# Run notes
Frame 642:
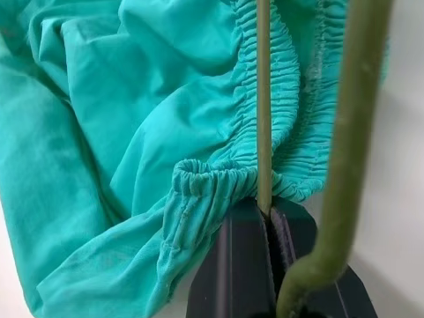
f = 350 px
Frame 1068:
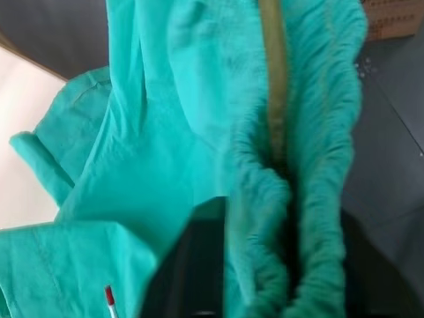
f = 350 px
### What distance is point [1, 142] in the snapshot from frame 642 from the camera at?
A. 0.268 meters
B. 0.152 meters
B. 0.152 meters

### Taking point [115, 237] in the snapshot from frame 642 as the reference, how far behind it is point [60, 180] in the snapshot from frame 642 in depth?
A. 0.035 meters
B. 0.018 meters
A. 0.035 meters

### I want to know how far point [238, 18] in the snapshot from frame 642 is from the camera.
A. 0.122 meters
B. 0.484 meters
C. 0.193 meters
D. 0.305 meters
A. 0.122 meters

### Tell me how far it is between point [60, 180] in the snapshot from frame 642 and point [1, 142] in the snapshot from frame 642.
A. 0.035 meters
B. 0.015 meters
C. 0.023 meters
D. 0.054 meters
A. 0.035 meters

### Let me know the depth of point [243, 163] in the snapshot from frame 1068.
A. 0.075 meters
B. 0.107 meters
A. 0.075 meters

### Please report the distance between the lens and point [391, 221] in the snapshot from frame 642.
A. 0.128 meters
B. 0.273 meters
A. 0.128 meters

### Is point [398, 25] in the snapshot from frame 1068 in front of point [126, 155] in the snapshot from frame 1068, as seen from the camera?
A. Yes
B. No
B. No

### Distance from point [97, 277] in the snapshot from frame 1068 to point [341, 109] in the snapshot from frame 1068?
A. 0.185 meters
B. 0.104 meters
A. 0.185 meters

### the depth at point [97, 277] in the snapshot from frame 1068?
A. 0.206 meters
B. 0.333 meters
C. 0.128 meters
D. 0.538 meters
A. 0.206 meters

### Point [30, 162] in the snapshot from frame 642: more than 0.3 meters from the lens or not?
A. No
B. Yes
A. No

